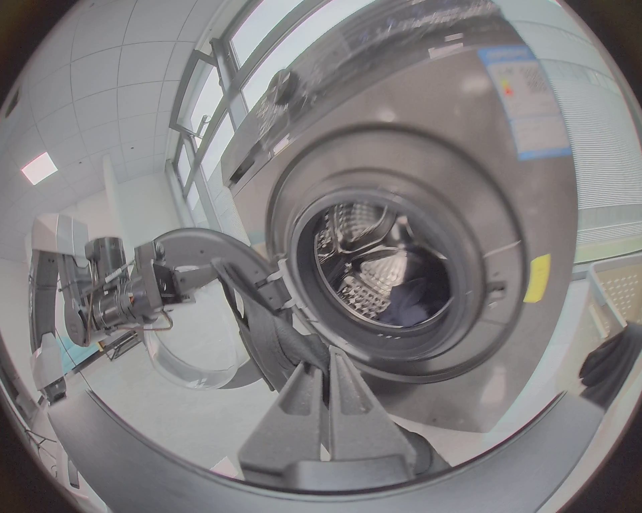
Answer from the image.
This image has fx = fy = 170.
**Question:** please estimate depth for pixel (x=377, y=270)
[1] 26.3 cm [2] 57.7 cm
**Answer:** 2

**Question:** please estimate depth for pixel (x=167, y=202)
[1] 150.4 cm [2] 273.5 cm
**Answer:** 2

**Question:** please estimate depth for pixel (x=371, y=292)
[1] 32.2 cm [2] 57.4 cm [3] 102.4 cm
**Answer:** 2

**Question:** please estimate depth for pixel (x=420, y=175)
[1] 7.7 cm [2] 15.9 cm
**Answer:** 2

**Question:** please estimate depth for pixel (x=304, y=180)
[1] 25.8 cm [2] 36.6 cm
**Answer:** 1

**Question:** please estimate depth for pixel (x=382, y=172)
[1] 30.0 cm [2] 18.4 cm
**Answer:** 2

